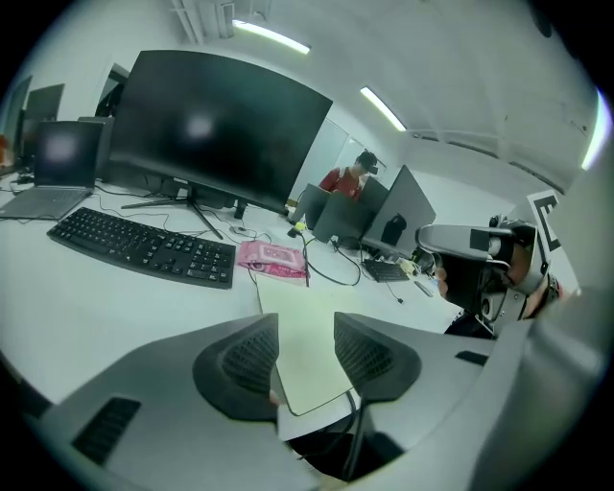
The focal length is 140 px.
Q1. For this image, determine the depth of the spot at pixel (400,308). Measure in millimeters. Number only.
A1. 456

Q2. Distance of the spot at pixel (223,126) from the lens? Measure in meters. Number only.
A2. 0.279

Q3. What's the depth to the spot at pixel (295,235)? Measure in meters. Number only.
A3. 0.525

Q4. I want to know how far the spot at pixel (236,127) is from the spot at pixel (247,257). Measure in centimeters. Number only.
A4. 33.2

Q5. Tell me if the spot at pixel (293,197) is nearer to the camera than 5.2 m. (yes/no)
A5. yes

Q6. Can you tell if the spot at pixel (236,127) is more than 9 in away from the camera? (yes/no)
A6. yes

